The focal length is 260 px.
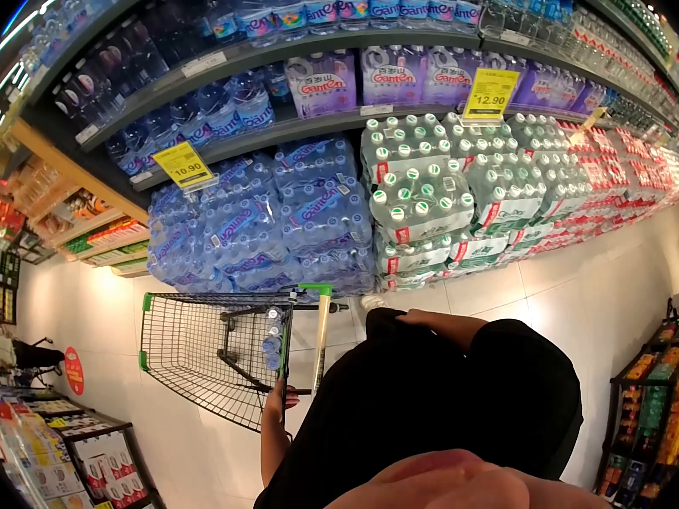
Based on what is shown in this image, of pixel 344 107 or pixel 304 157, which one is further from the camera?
pixel 304 157

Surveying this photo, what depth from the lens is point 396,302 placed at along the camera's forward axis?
153.9 centimetres

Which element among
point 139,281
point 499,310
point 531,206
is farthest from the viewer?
point 139,281

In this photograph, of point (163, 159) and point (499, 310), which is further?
point (499, 310)

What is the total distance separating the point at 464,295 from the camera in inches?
60.43

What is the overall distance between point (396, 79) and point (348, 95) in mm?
149

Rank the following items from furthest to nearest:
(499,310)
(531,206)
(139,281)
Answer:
1. (139,281)
2. (499,310)
3. (531,206)

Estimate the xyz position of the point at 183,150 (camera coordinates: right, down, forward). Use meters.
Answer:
(-0.488, -0.324, 0.663)

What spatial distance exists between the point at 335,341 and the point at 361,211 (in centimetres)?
101.6

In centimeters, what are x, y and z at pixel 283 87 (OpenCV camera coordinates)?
(-18.4, -55.2, 72.0)

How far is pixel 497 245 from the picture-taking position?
2.823 feet

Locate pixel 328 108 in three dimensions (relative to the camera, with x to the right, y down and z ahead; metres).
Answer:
(-0.033, -0.443, 0.703)

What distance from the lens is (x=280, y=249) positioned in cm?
82.4

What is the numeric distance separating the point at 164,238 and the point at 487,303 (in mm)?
1859

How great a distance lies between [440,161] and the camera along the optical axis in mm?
691

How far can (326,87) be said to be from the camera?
0.62 metres

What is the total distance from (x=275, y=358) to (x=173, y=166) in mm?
802

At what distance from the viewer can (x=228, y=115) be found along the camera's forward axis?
0.65 metres

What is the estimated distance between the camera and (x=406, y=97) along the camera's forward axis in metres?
0.70

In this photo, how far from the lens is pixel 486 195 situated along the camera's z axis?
663 mm

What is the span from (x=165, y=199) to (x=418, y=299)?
1.45m

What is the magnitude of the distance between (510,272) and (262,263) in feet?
5.17
